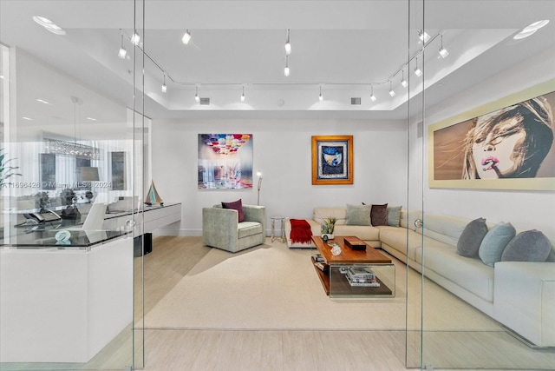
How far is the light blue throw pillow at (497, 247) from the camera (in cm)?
159.4
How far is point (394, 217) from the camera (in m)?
4.223
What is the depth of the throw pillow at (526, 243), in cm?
150.7
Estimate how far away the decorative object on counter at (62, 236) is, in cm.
154.5
